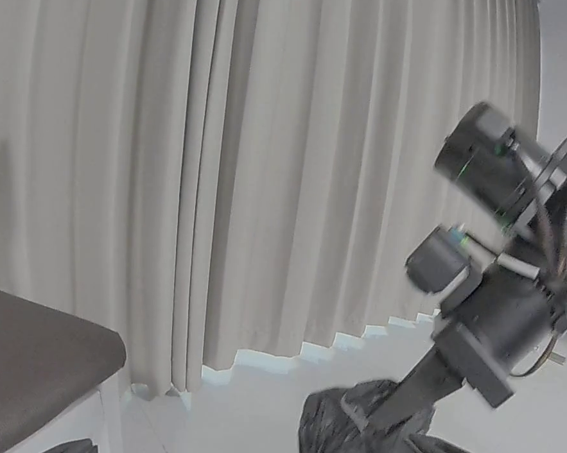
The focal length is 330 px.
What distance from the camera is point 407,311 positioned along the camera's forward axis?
1.620 m

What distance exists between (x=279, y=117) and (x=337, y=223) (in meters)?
0.405

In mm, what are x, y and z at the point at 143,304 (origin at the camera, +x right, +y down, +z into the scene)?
(-340, 185, 744)

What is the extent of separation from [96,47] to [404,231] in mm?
1278

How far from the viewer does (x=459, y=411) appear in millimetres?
919

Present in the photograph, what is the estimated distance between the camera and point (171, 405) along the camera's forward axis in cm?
76.6

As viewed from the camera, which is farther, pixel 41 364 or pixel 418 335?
pixel 418 335

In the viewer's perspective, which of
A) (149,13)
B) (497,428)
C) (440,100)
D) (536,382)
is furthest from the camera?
(440,100)

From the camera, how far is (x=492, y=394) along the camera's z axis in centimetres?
14.6

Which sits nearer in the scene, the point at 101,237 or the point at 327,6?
the point at 101,237

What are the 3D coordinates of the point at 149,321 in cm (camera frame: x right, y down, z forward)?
(-32.4, 22.6, 73.9)

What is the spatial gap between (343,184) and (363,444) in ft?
3.216

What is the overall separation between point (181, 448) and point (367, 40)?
1.321m

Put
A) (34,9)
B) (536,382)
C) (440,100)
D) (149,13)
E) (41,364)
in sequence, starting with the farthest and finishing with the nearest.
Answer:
(440,100)
(536,382)
(149,13)
(34,9)
(41,364)

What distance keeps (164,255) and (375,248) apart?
837 millimetres

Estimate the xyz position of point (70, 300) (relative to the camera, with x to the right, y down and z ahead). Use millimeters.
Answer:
(-519, 169, 692)

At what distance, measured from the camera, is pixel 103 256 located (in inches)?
25.64

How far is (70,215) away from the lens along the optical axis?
0.675m

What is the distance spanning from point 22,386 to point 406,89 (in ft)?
4.664

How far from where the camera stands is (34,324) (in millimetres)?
260

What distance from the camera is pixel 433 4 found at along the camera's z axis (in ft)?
4.217

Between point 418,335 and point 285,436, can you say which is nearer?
point 285,436

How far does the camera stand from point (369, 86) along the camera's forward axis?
1.084 metres
